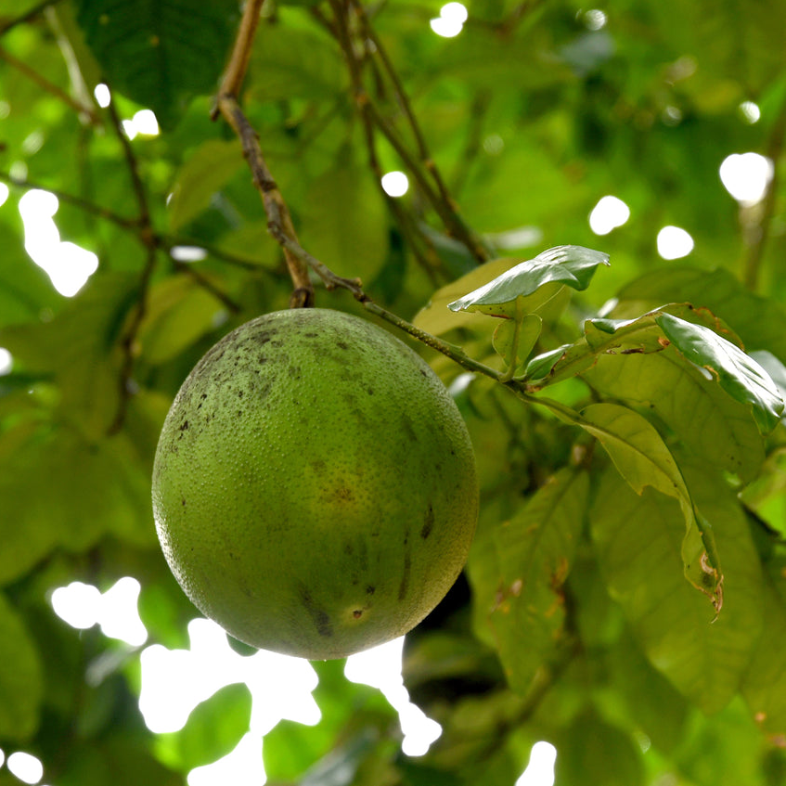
**Question:** How far away from the viewer does the glossy leaf @ column 664, row 479 sit?
(A) 616 millimetres
(B) 291 millimetres
**Answer:** A

**Question:** For this image, is the camera closer to the green pomelo fruit or not, when compared with the spot at pixel column 531, row 594?
(A) Yes
(B) No
**Answer:** A

**Question:** I want to know how far the green leaf @ column 663, row 591 is from the green pomelo fruit @ column 315, row 484.
(A) 372 millimetres
(B) 236 millimetres
**Answer:** B

**Question:** Tell me how far it is between the sunlit leaf @ column 537, row 573 and the glossy leaf @ column 664, row 479.
(A) 323 millimetres
(B) 660 millimetres
(C) 158 millimetres
(D) 1349 millimetres
**Answer:** C

**Question:** Estimate how far from the lens the sunlit leaf @ column 537, row 573 is.
(A) 763 millimetres
(B) 383 millimetres
(C) 192 millimetres
**Answer:** A

**Question:** Identify whichever of the spot at pixel column 153, row 4 and the spot at pixel column 684, row 610 lies farther from the camera.
(A) the spot at pixel column 153, row 4
(B) the spot at pixel column 684, row 610
**Answer:** A

**Question:** Less than 1200 millimetres between the lens and the green leaf @ column 663, row 591?
(A) No
(B) Yes
**Answer:** B

**Question:** How far is the spot at pixel column 283, row 543 from me, looking through this camera?
(A) 165 millimetres
(B) 321 millimetres
(C) 625 millimetres
**Answer:** C

